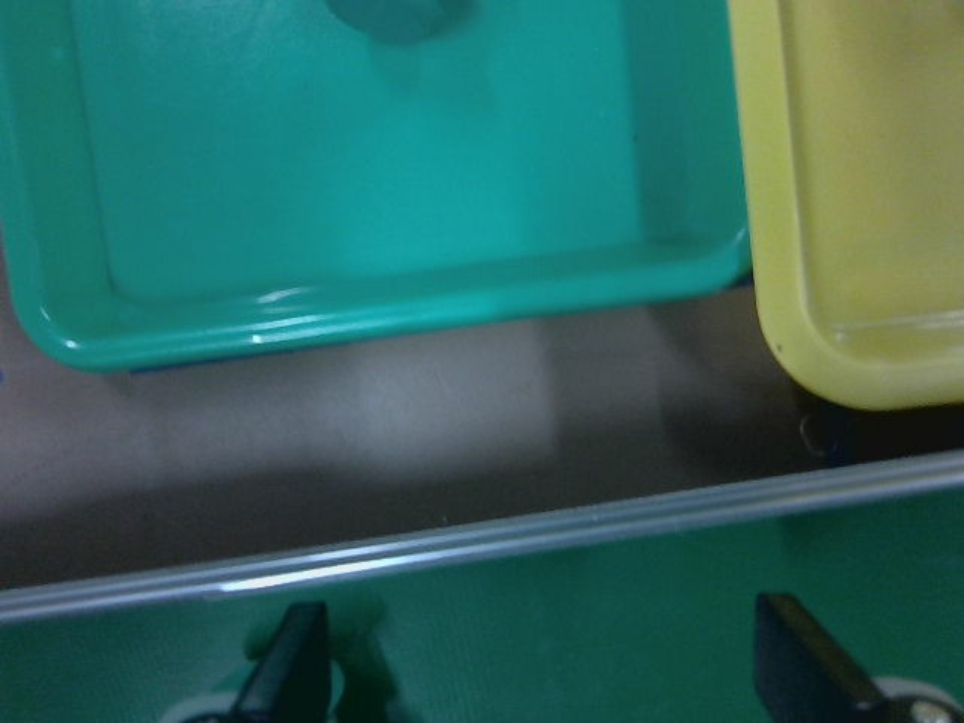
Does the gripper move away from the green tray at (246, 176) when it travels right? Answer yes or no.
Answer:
yes
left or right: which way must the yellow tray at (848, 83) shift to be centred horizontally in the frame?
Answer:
left
